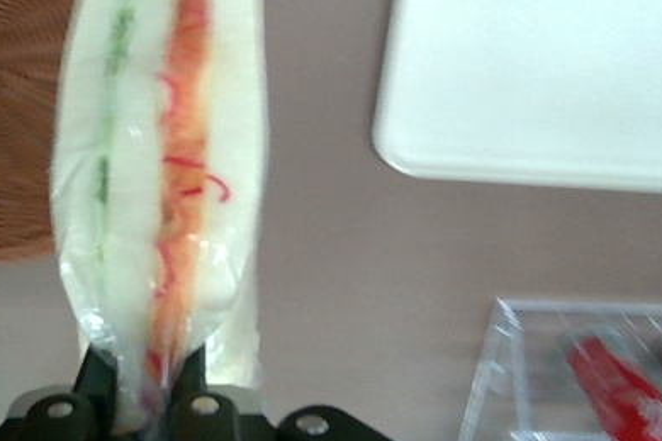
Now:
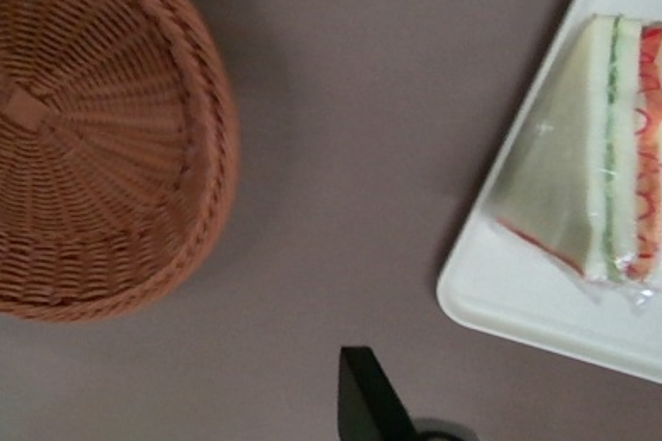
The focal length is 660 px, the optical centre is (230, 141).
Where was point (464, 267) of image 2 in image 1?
[396, 117]
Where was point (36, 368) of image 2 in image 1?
[35, 324]
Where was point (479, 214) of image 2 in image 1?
[396, 62]
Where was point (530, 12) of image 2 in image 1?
out of view
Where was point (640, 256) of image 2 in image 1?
moved
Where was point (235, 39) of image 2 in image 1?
out of view
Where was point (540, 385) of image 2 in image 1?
[495, 217]
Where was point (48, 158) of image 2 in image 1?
out of view
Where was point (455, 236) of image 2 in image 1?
[382, 90]
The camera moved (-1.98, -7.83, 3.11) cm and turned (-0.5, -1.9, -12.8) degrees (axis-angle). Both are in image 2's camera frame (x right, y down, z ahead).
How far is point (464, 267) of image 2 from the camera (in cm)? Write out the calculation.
Same point in image 1: (396, 117)
Lens distortion: small
With the camera's turn undone = (396, 117) rotated by (0.5, 1.9, 12.8) degrees = (421, 151)
Parallax in y = 151 − 267 = -116 px
Pixels from centre = 151 − 141 = 10 px
Depth = (focal length × move down − pixels from centre × move ahead) ÷ parallax = (660 × (-7.83) − 10 × 3.11) ÷ (-116) = (-5167.8 − 31.1) ÷ (-116) = -5198.9 ÷ (-116) = 44.8 cm
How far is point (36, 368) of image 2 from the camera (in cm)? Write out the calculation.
Same point in image 1: (35, 324)
Lens distortion: small
With the camera's turn undone = (35, 324) rotated by (0.5, 1.9, 12.8) degrees = (24, 271)
Parallax in y = 271 − 368 = -97 px
Pixels from centre = 271 − 141 = 130 px
Depth = (focal length × move down − pixels from centre × move ahead) ÷ parallax = (660 × (-7.83) − 130 × 3.11) ÷ (-97) = (-5167.8 − 404.3) ÷ (-97) = -5572.1 ÷ (-97) = 57.4 cm
